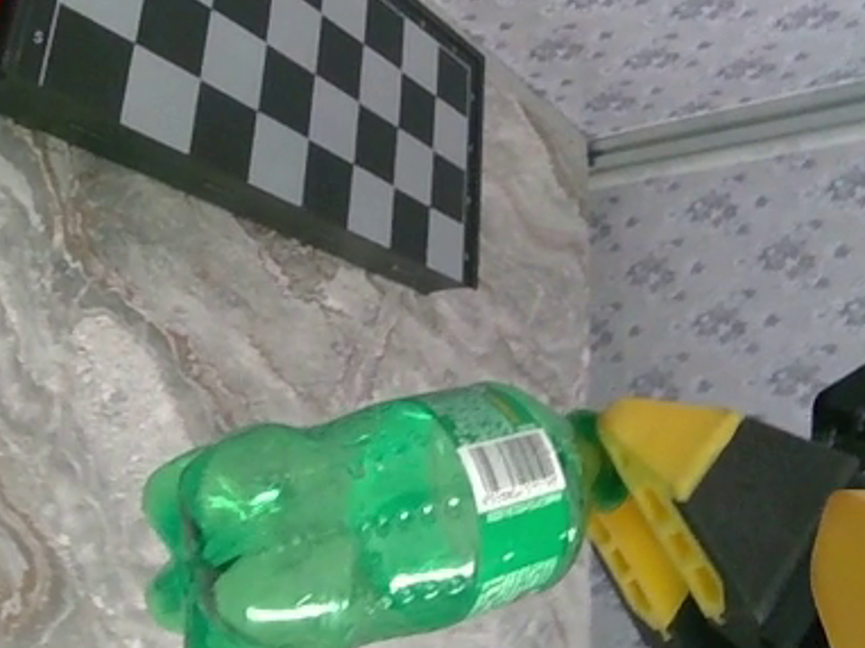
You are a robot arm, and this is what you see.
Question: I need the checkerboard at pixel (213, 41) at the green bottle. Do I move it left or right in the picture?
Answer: right

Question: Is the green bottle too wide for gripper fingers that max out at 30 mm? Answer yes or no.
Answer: Yes.

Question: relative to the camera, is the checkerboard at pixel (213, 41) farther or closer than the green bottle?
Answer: farther

